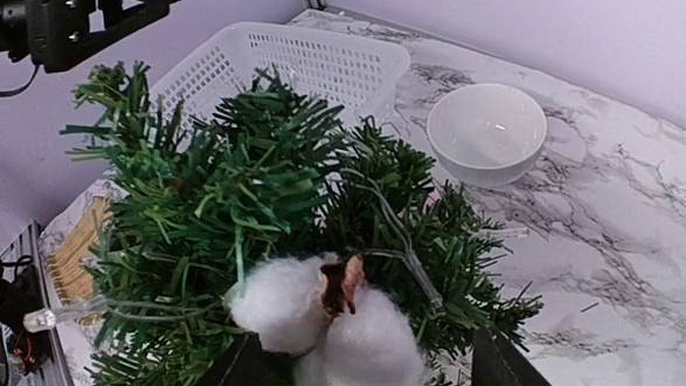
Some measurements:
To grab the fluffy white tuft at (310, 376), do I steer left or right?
left

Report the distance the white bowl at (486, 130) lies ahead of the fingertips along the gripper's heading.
0.324 m

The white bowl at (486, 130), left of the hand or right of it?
right

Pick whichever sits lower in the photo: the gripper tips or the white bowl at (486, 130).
the gripper tips

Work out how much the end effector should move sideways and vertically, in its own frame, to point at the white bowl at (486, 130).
0.133 m to the right, then 0.080 m down

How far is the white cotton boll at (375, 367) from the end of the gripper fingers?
0.005 m

